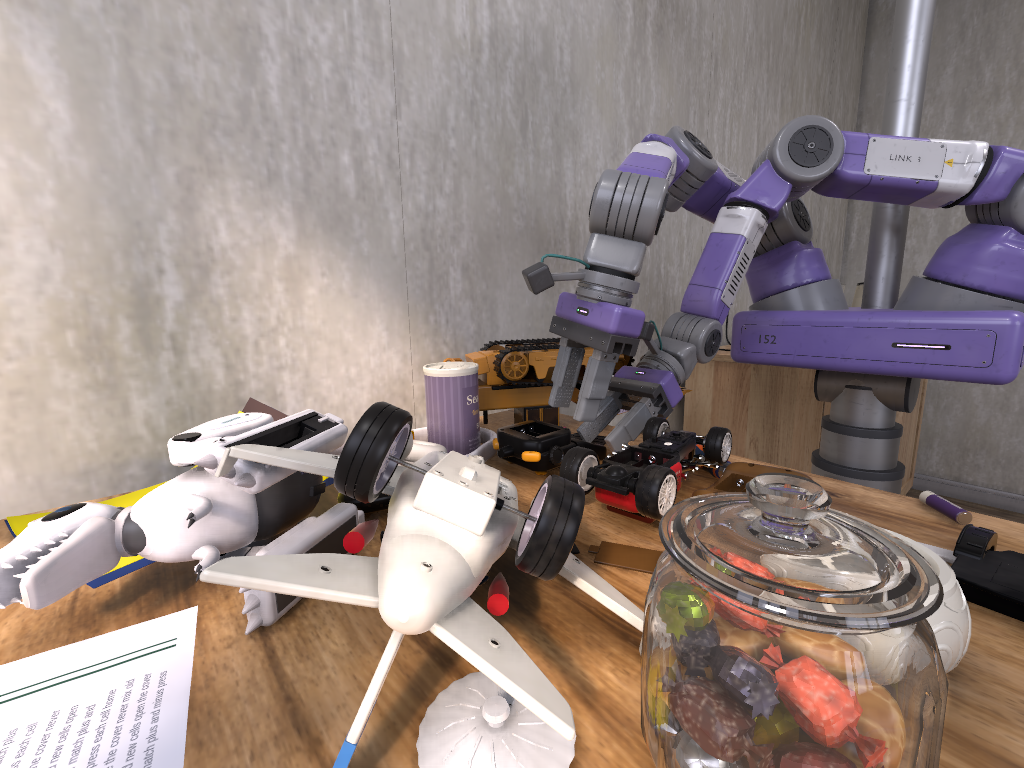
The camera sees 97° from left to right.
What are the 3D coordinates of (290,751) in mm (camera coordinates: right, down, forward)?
(-111, 183, 226)

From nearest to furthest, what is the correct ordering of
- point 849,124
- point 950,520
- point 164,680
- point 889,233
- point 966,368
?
1. point 164,680
2. point 950,520
3. point 966,368
4. point 889,233
5. point 849,124

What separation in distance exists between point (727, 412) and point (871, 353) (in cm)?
69.6

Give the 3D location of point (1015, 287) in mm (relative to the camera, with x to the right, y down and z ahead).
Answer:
(698, -134, 629)

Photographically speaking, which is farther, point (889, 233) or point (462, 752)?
point (889, 233)

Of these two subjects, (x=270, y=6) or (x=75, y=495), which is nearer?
(x=75, y=495)

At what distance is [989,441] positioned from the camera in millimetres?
2066

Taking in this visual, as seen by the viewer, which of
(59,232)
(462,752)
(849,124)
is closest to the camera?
(462,752)

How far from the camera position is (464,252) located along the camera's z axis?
2.961 feet

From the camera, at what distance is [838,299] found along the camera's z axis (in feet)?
2.67

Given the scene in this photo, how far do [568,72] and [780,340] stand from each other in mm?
746

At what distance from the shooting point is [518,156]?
0.96 m

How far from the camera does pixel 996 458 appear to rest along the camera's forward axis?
205.6cm

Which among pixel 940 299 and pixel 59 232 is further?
pixel 940 299

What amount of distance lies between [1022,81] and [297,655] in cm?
306.9

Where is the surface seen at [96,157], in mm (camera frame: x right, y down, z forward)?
(-506, -276, 552)

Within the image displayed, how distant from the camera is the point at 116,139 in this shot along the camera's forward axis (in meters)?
0.56

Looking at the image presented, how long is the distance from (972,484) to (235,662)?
2.99 meters

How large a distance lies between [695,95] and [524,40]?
2.241ft

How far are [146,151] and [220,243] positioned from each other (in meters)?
0.13

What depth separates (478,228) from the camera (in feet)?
3.01

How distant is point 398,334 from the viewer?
834 millimetres

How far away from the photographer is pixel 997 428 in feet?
6.70
